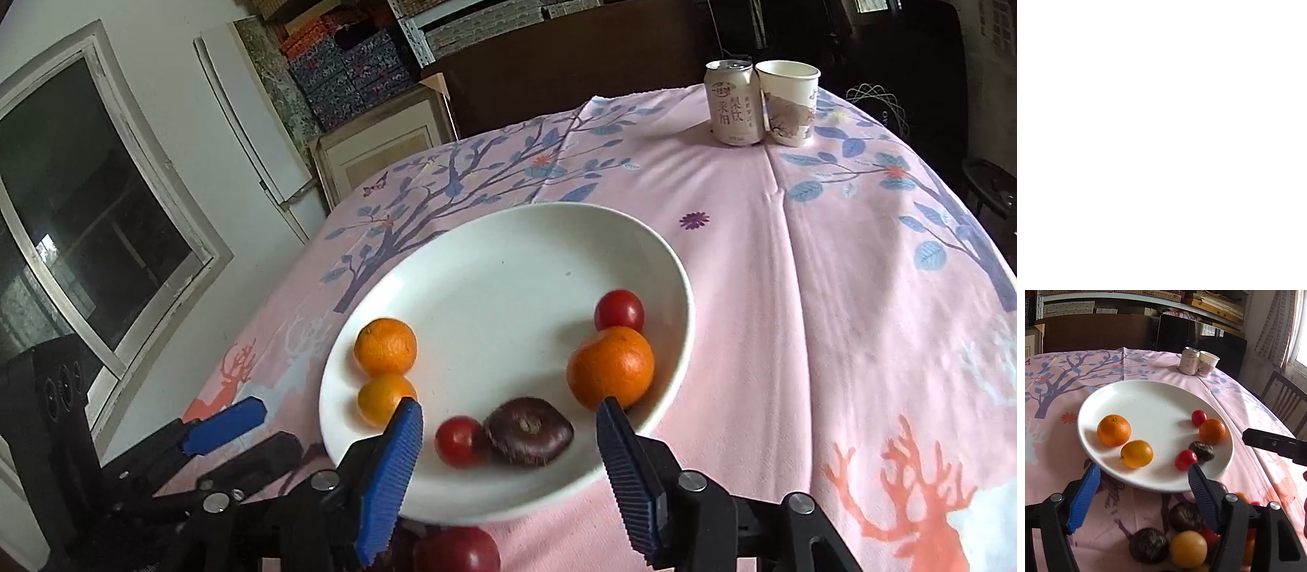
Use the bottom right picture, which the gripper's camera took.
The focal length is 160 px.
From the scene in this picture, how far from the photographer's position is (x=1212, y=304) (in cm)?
104.1

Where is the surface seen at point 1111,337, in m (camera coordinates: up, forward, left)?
(0.688, 0.989, 0.380)

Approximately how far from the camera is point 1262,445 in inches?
5.76

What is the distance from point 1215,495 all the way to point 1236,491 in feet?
0.58

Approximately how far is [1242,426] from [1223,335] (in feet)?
4.11

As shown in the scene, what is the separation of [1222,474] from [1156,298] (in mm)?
1301

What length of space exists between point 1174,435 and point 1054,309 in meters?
1.25

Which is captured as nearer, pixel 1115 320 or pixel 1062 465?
pixel 1062 465

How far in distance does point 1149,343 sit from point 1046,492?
1.24m

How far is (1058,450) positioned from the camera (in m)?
0.20

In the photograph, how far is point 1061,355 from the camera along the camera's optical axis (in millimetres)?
446

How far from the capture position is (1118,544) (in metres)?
0.14

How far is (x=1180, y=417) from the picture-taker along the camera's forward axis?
319 millimetres

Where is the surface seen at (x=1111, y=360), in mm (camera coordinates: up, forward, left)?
(243, 488, 183)

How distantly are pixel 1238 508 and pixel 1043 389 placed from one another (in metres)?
0.41

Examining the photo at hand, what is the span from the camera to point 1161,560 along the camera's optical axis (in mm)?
122

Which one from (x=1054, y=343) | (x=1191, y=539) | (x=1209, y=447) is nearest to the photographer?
(x=1191, y=539)

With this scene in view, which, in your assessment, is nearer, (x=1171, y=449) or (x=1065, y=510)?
(x=1065, y=510)

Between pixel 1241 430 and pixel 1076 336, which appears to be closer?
pixel 1241 430

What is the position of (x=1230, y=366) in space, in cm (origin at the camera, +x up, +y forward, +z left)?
(62.6, 142.0, -65.9)

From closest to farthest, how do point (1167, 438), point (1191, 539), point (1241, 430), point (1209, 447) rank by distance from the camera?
point (1191, 539), point (1209, 447), point (1167, 438), point (1241, 430)

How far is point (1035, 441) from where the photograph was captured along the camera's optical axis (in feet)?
0.62

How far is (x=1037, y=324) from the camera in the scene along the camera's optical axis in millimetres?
670
